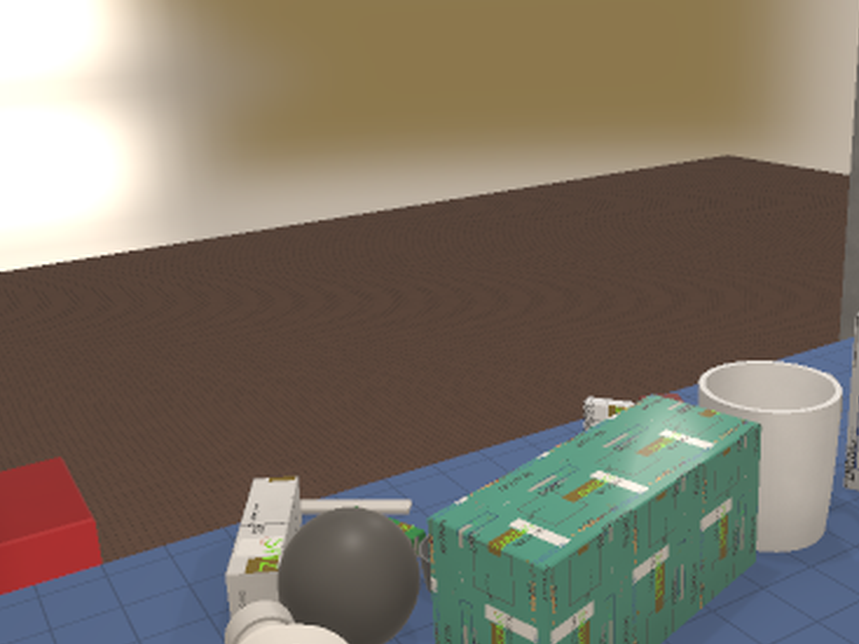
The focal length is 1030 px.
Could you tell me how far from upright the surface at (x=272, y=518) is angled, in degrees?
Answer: 90 degrees
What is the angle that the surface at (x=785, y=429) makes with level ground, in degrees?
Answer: 89 degrees
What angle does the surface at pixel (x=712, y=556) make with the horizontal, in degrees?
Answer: 90 degrees
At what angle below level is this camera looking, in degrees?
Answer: 18 degrees
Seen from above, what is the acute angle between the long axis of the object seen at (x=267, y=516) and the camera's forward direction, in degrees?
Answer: 1 degree
